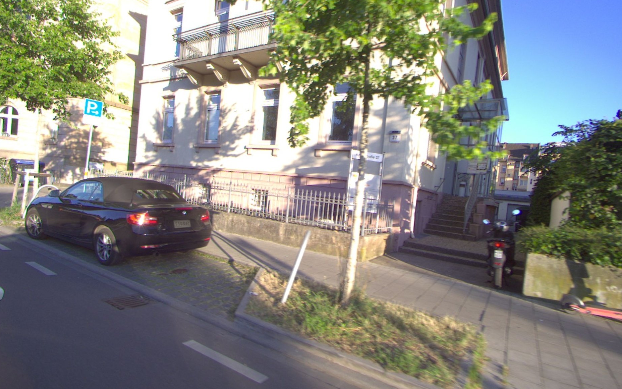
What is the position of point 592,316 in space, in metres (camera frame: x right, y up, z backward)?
(4.21, -1.76, -4.86)

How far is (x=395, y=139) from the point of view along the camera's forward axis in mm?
8852

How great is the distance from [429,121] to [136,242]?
4.60 m

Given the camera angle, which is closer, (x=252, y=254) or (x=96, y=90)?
(x=252, y=254)

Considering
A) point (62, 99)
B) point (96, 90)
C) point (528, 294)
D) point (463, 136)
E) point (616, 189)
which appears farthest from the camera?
point (96, 90)

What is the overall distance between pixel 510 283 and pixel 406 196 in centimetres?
337

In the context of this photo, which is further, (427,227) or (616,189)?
(427,227)

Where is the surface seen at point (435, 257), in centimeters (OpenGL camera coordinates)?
(309, -151, -816)

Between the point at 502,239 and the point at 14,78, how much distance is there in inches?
459

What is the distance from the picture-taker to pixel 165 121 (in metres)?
15.0

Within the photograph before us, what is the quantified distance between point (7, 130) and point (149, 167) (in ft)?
47.3

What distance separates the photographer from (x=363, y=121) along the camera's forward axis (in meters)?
4.04

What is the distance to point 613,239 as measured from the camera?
16.7 ft

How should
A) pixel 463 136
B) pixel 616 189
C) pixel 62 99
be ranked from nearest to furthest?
pixel 463 136 < pixel 616 189 < pixel 62 99

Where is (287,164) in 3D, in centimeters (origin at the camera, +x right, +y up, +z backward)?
(-78, 93, -1090)

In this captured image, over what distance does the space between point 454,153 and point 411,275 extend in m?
4.23

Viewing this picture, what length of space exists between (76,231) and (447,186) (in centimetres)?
1343

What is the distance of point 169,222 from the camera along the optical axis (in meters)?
5.69

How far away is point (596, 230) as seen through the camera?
19.3ft

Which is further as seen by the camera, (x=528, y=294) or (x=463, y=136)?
(x=528, y=294)

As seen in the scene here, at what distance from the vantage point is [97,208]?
5718 millimetres

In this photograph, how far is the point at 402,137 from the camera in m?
8.75

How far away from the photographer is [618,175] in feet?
20.5
